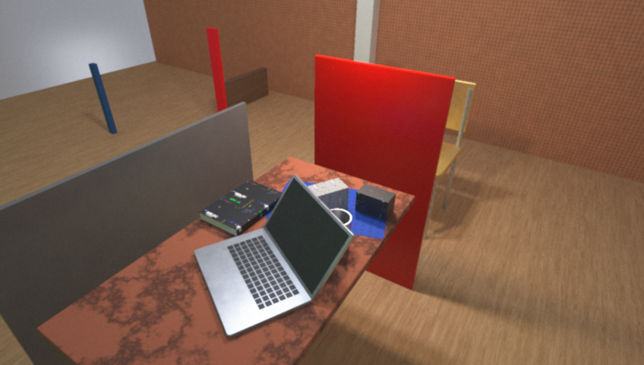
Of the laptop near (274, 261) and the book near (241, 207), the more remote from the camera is the book.
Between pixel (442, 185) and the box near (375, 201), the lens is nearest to the box near (375, 201).
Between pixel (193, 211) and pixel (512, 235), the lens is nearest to pixel (193, 211).
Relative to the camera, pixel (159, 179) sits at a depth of 1.4 meters.
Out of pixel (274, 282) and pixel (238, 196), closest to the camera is pixel (274, 282).
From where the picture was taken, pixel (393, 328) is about 1.7 meters away.
